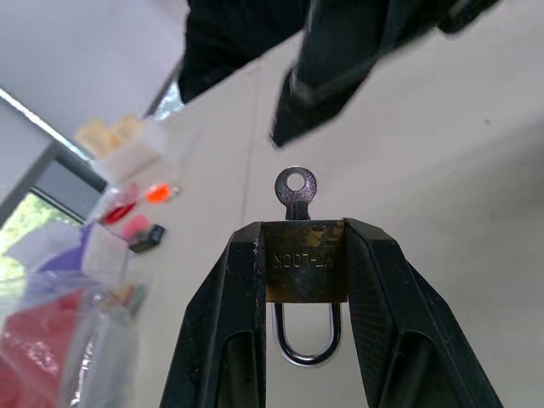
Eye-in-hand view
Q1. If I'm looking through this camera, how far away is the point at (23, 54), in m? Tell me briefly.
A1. Looking through the camera, the point at (23, 54) is about 0.825 m away.

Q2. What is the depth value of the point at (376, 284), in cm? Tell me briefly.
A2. Looking through the camera, the point at (376, 284) is about 6.6 cm away.

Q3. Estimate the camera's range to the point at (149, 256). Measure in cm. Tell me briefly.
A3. In this image, the depth of the point at (149, 256) is roughly 40.1 cm.

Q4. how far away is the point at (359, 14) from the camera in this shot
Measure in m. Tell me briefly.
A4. The point at (359, 14) sits 0.079 m from the camera.

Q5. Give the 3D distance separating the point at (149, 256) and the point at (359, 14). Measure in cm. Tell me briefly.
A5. The Euclidean distance from the point at (149, 256) to the point at (359, 14) measures 37.9 cm.

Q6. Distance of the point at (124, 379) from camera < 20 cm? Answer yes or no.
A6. No

